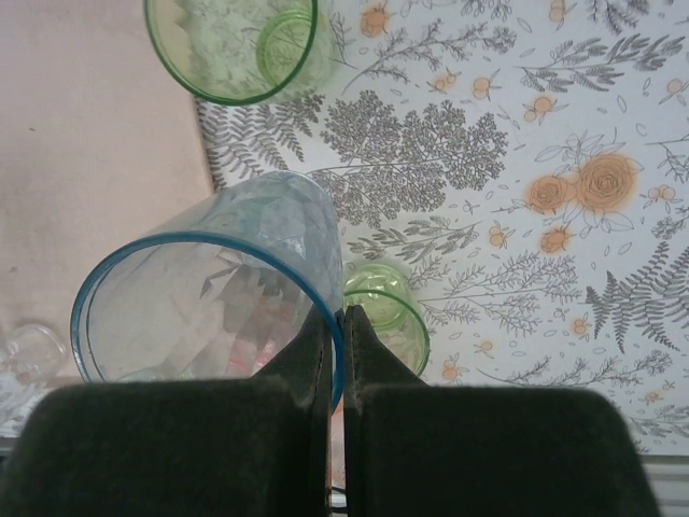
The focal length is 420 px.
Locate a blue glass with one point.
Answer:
(215, 302)

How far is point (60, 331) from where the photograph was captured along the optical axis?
424 millimetres

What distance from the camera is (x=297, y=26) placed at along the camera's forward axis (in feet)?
1.043

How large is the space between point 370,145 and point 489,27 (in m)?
0.119

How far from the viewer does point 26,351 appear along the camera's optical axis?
43.6 cm

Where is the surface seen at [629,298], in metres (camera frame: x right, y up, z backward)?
(0.235, -0.035, -0.349)

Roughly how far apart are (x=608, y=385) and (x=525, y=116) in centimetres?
24.7

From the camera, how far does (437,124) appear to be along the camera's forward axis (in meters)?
0.327

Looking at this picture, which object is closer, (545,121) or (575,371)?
(545,121)

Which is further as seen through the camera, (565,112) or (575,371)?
(575,371)

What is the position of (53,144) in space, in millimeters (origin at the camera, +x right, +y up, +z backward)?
(-256, 98, -366)

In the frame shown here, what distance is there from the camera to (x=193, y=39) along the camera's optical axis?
329 mm

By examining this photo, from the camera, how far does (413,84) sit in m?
0.320

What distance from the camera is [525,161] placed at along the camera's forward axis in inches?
12.87

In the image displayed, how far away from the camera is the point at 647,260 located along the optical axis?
33.7cm

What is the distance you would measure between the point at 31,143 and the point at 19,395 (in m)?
0.280

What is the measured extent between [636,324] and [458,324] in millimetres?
148

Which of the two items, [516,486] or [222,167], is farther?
[222,167]
